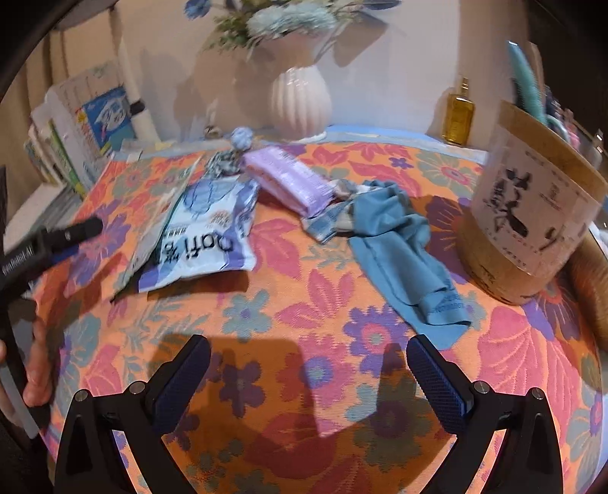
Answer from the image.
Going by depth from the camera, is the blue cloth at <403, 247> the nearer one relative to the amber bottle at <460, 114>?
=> yes
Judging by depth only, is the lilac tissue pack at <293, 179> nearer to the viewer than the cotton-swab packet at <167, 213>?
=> no
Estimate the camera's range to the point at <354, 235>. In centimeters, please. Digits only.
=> 17.4
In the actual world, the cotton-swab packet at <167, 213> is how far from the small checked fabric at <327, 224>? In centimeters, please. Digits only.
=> 12.0
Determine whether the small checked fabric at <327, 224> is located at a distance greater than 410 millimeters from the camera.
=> no
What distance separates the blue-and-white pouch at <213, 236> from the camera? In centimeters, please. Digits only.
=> 12.8
